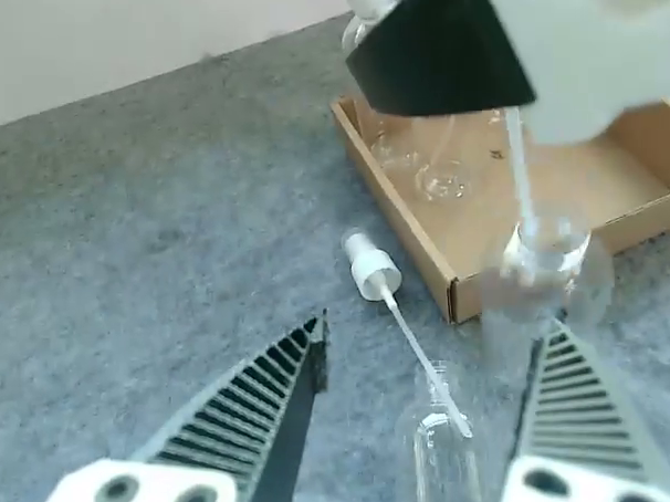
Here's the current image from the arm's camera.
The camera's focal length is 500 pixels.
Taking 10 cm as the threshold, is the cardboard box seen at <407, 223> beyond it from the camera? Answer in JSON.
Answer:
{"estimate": true}
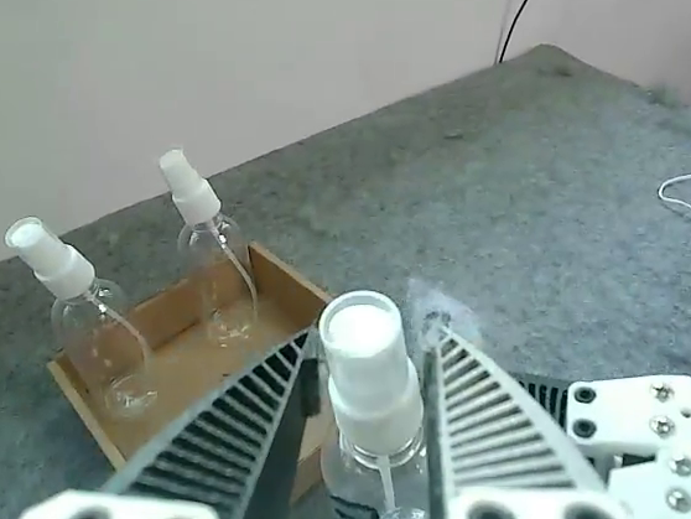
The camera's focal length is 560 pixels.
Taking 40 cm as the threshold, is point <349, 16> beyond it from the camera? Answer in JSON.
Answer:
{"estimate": true}
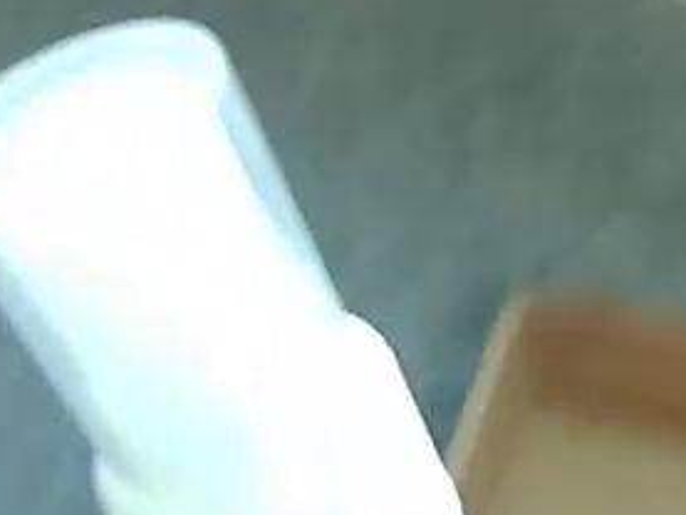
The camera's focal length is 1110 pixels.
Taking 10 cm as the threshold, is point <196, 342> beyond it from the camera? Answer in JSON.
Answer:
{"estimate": false}
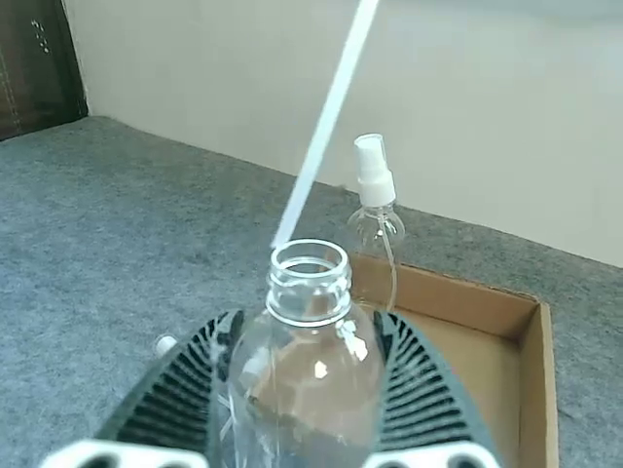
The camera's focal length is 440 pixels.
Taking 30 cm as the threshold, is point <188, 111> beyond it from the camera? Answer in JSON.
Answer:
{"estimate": true}
